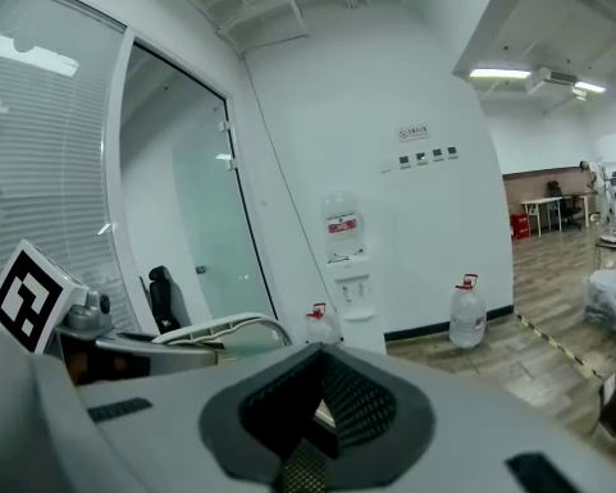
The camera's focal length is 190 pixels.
> Which is farther from the spot the photo was taken from, pixel (x=501, y=147) or pixel (x=392, y=347)?
It would be pixel (x=501, y=147).
> Is pixel (x=446, y=346) nearer to the point the photo was taken from than pixel (x=402, y=336)?
yes
> How far does the camera sit from pixel (x=229, y=163)? A rough figure will do.
About 1.3 meters from the camera.
> dist pixel (x=501, y=147) to pixel (x=446, y=346)? A rough figure will do.
About 2.5 meters.
